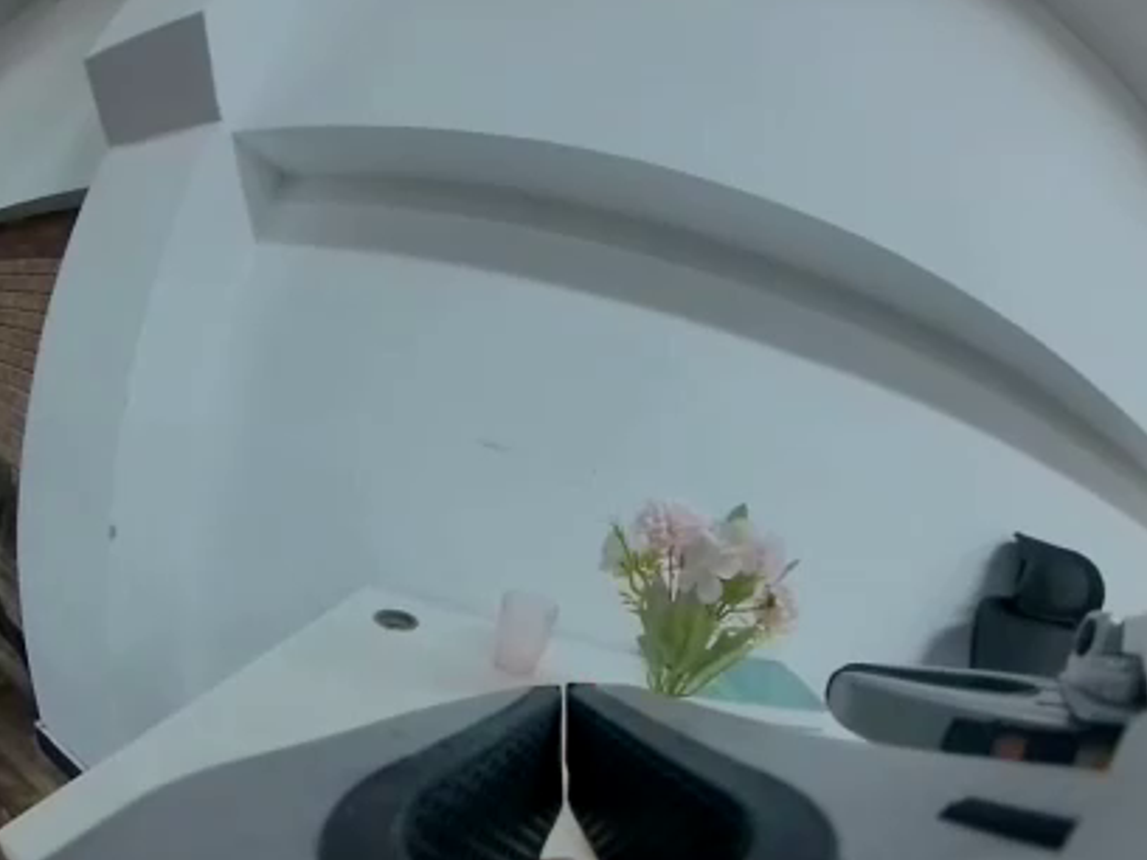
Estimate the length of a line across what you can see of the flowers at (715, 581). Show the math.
Real size ≈ 11.2 cm
Edges: (631, 614), (781, 557)
Size in pixels = √((781 - 631)² + (614 - 557)²) = 160 px
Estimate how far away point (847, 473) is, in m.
0.664
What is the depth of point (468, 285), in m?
0.676
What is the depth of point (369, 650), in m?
0.488
